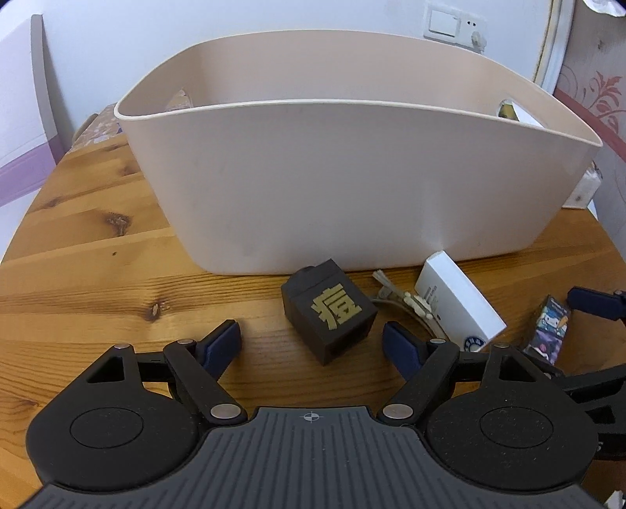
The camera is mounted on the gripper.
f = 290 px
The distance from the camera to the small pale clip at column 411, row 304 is 151 mm.
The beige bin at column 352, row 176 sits 111 mm from the camera.
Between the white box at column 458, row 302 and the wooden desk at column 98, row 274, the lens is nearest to the white box.
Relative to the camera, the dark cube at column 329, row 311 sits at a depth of 137 mm.
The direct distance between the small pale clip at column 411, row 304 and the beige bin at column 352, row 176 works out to 80 mm.
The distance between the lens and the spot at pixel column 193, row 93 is 202 mm.
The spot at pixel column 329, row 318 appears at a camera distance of 134 mm.
